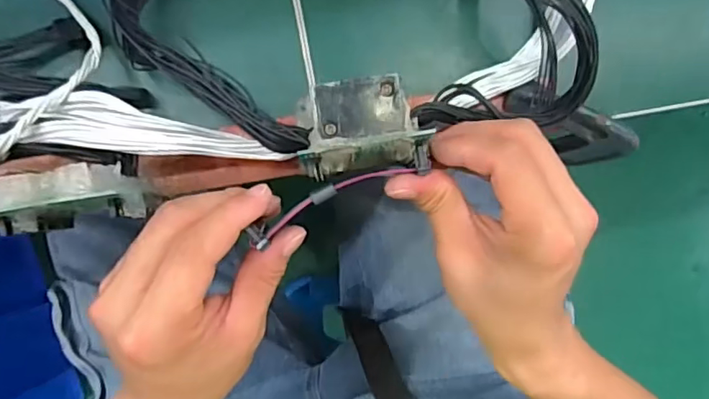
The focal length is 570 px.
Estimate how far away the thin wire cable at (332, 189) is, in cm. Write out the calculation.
Opposite edges: (248, 239), (428, 149)
Actual size ≈ 9.8 cm
Size in the image = √((428 - 248)² + (239 - 149)²) = 201 px
Depth = focal length × actual size / size in the image = 570 × 9.8 / 201 = 27.8 cm
